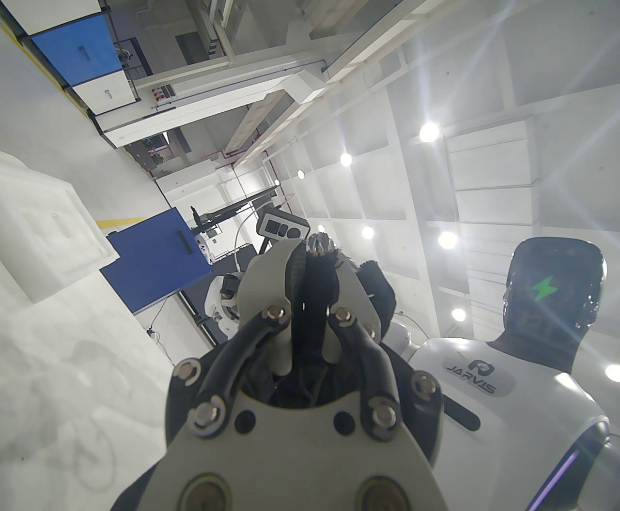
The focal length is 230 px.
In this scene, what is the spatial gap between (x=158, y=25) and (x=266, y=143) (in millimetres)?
3224

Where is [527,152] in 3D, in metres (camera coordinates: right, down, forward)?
(2.514, -1.165, 2.327)

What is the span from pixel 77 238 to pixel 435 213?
4.14m

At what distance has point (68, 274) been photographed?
0.34 metres

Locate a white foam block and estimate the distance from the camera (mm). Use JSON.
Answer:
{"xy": [44, 231], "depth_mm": 336}

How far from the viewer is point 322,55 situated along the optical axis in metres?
3.85

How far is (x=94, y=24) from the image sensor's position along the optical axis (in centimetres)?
232.6

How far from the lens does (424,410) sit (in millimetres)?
65

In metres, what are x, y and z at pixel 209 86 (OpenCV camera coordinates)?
(-1.517, -3.011, 3.880)

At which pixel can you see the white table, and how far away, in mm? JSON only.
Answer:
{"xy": [72, 386], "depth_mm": 273}

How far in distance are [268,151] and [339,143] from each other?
320.5cm

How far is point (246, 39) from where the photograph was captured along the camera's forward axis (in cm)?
431.6

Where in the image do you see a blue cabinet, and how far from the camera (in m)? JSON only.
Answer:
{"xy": [150, 261], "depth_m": 1.202}

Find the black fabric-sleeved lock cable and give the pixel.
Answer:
(315, 296)

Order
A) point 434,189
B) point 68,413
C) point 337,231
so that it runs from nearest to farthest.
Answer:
point 68,413
point 434,189
point 337,231

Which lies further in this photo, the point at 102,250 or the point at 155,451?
the point at 102,250

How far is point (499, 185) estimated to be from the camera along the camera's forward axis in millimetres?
2697

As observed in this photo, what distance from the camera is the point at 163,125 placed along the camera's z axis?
167.06 inches

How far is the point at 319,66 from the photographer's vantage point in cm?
385.2

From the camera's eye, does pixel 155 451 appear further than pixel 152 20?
No

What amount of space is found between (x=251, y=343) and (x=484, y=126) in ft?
12.10
